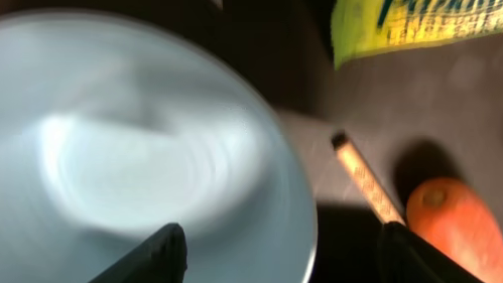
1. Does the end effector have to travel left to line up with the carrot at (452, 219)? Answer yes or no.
no
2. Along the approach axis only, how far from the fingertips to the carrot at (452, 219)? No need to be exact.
around 2 centimetres
